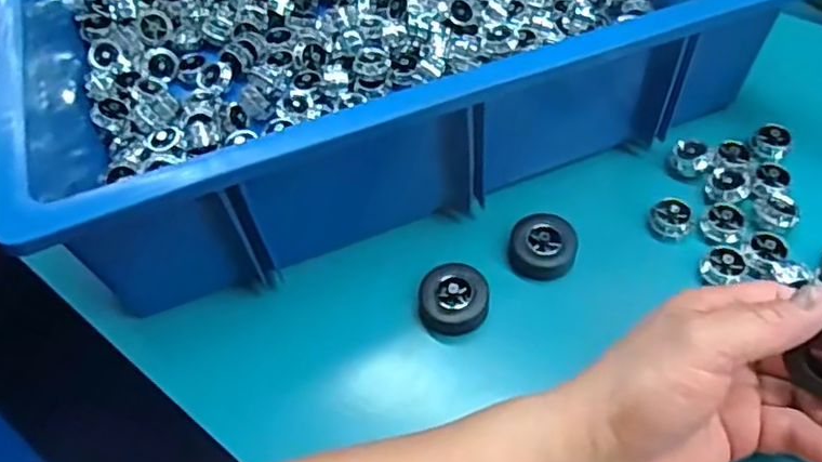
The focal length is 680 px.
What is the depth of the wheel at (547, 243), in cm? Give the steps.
Opposite edges: (507, 247), (578, 247)
True span: about 4.0 cm
Span in the image = 578 - 507 = 71 px
Depth = focal length * true span / span in the image = 680 * 4.0 / 71 = 38.3 cm
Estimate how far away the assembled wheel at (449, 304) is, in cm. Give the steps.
Opposite edges: (453, 262), (453, 337)
True span: about 4.0 cm
Span in the image = 337 - 262 = 75 px
Depth = focal length * true span / span in the image = 680 * 4.0 / 75 = 36.3 cm
